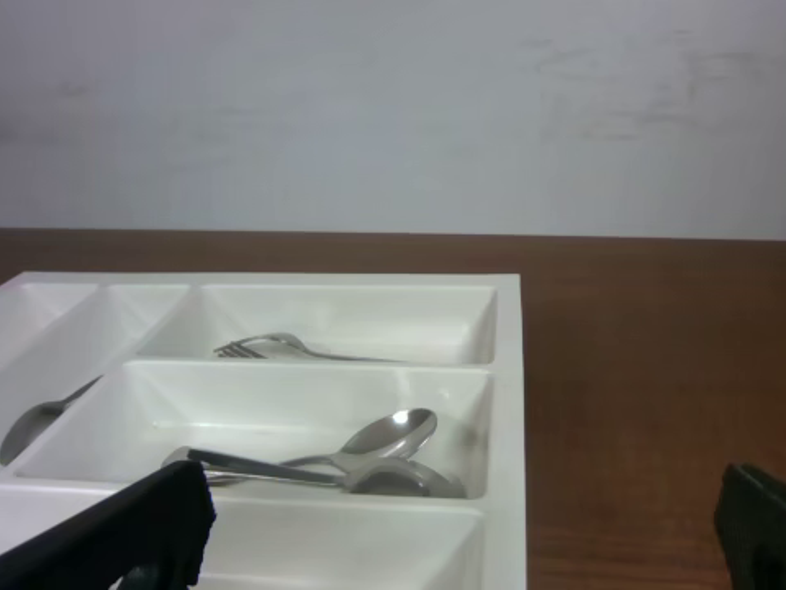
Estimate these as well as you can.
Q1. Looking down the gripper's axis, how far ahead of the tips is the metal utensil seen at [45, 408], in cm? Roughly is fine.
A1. 22 cm

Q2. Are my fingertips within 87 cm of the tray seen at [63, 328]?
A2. yes

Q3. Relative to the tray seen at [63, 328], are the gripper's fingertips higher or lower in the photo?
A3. lower

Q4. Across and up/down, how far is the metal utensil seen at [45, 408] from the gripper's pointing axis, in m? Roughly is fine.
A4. left 0.28 m, down 0.15 m

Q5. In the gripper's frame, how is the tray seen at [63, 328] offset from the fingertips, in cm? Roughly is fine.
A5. left 30 cm, down 12 cm, forward 27 cm

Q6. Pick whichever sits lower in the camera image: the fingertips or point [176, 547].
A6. point [176, 547]

